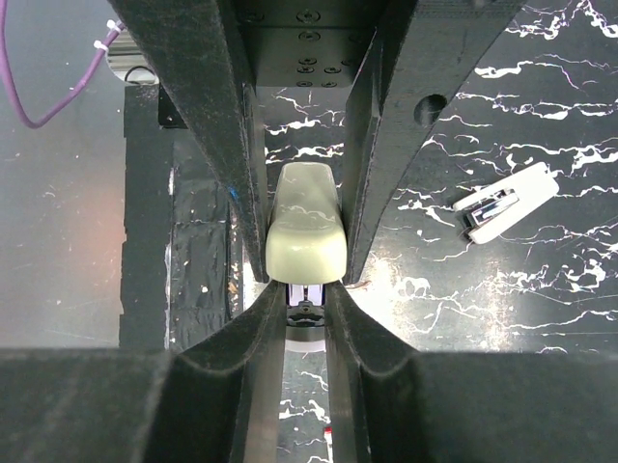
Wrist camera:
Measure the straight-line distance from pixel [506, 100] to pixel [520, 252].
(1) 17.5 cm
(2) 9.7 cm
(1) 17.5 cm

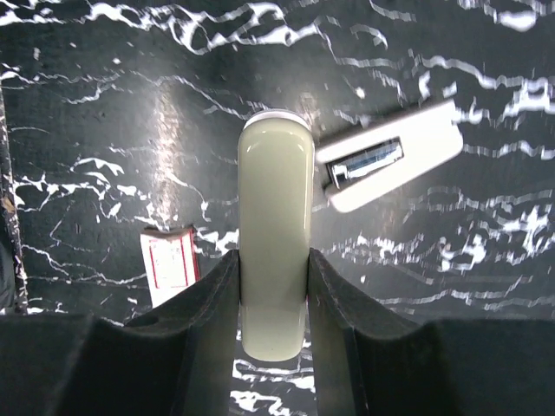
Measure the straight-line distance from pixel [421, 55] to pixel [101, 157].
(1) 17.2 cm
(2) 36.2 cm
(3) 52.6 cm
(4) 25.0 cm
(4) 25.0 cm

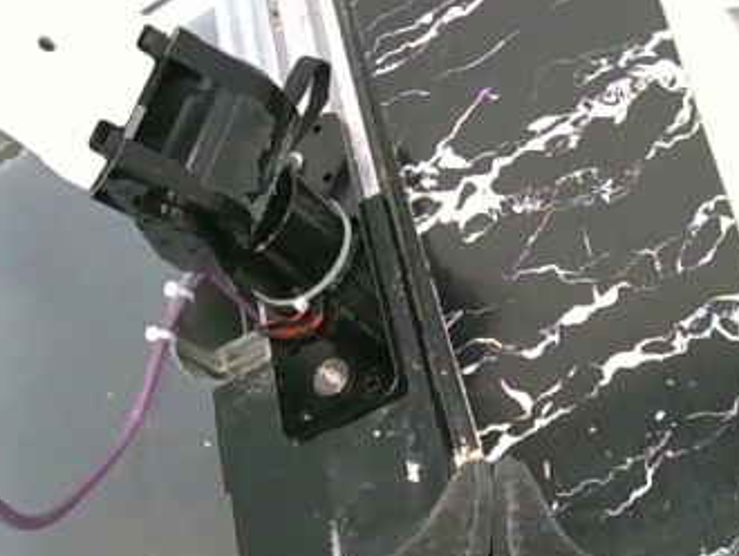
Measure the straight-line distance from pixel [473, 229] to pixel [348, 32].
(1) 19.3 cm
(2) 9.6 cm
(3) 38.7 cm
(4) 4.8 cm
(1) 19.3 cm

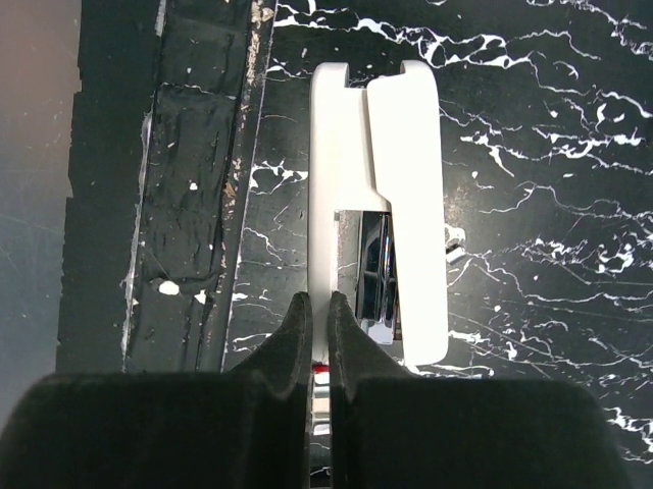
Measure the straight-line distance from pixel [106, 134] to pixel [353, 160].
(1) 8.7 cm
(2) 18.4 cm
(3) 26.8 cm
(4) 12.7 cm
(3) 26.8 cm

